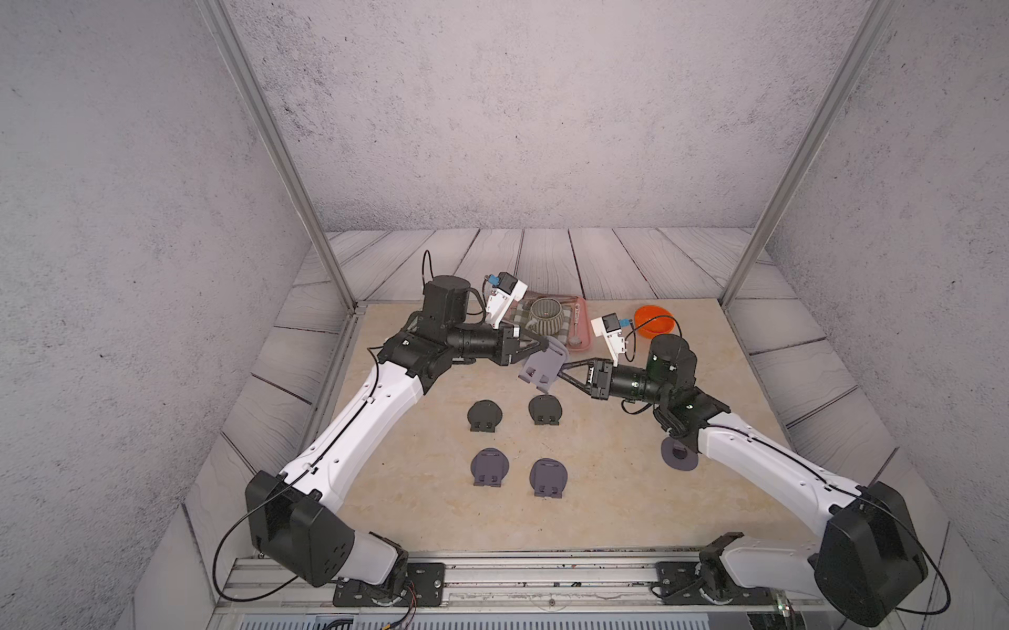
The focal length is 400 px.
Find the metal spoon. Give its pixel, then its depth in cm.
(574, 342), 110.9 cm
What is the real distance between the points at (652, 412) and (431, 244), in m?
0.77
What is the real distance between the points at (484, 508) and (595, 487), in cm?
24.5
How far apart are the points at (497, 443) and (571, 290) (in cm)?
54.0
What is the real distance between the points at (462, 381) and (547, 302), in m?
0.33
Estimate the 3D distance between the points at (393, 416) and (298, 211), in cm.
74.1
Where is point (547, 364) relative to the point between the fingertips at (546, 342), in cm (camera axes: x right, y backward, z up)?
0.4, -1.3, -4.0
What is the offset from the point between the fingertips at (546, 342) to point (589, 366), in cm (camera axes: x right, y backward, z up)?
7.5, 0.5, -4.3
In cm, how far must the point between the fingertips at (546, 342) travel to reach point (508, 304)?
10.4
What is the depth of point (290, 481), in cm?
41.9
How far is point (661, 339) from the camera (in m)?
0.62
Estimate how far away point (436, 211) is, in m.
1.04
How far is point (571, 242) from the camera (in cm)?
111.8
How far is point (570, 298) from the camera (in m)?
1.24
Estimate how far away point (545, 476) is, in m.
0.87
